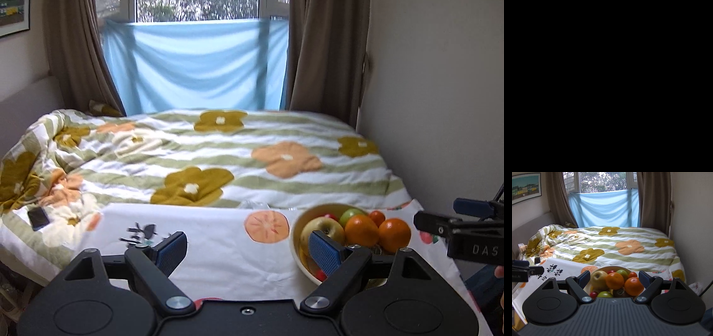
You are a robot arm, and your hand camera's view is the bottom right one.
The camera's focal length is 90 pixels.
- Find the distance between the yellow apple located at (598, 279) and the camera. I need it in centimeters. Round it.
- approximately 30 cm
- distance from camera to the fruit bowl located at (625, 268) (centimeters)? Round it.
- approximately 37 cm
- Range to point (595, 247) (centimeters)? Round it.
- approximately 93 cm
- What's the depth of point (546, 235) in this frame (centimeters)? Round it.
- approximately 105 cm
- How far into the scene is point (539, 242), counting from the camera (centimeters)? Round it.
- approximately 93 cm
